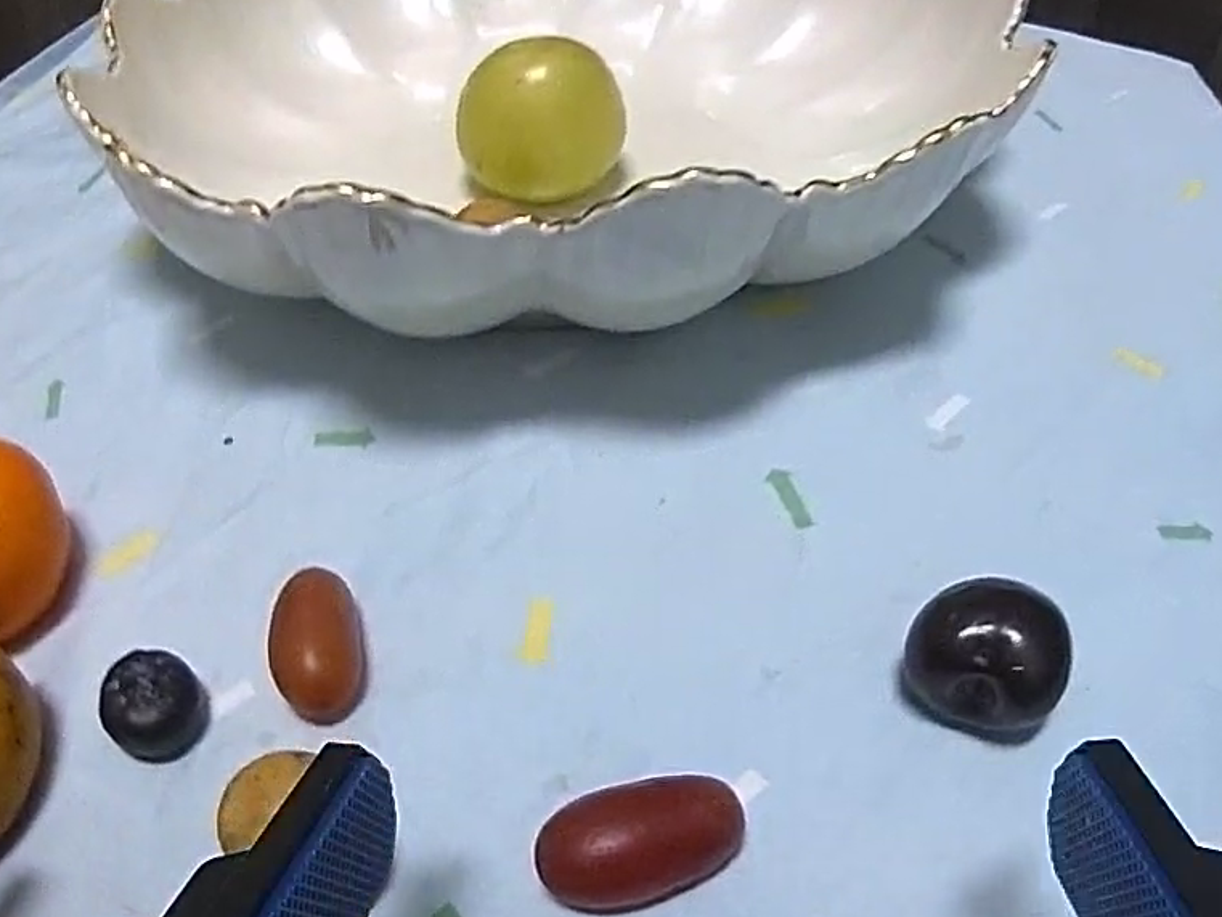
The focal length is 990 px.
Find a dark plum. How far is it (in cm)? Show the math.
Location: (988, 656)
Endpoints: (962, 733), (1013, 581)
Size in the image = √((1013 - 962)² + (733 - 581)²) = 160 px
Real size ≈ 2.8 cm
Distance = focal length · real size / size in the image = 990 · 2.8 / 160 = 17.3 cm
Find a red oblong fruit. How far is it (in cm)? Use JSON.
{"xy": [643, 840], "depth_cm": 14.1}
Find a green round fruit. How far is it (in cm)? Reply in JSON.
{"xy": [541, 118], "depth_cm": 24.7}
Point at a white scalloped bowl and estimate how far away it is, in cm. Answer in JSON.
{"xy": [321, 251], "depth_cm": 17.6}
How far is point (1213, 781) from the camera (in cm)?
16.2
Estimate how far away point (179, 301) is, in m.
0.246
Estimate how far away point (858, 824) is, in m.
0.157
